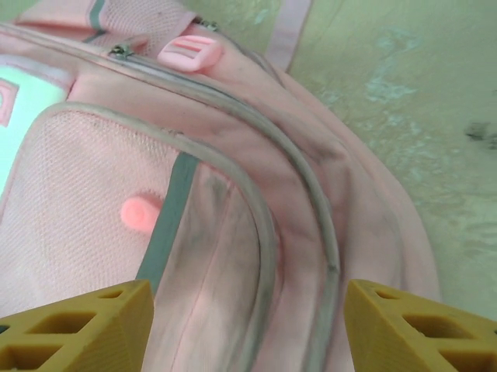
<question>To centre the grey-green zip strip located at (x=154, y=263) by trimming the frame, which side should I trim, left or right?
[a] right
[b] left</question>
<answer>[a]</answer>
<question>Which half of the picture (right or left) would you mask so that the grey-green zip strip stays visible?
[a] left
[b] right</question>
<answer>[b]</answer>
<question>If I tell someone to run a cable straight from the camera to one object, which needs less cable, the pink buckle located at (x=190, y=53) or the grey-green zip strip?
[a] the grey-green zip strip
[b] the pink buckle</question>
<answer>[a]</answer>
